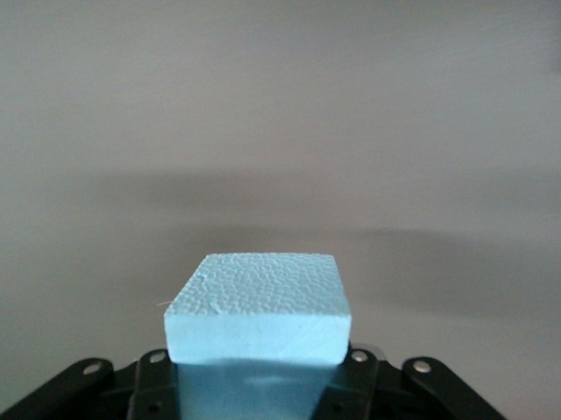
(1) Let's figure out how wide the light blue block @ (275, 308) is. Use centimetres.
Solution: 5.8
(2) How far away from the viewer does the light blue block @ (275, 308) sit, in centimetres?
Solution: 10.7
